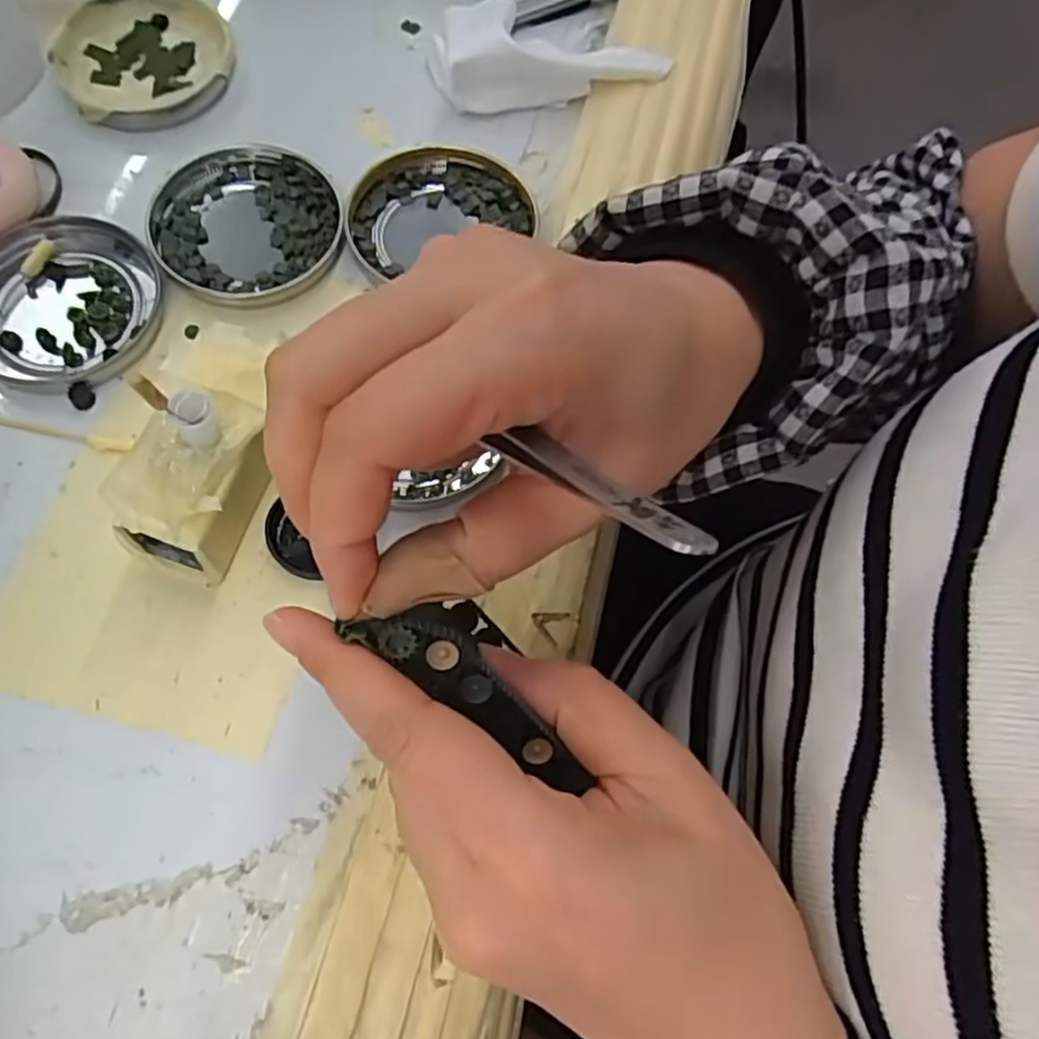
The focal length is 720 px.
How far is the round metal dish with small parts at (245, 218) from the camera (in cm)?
30.4
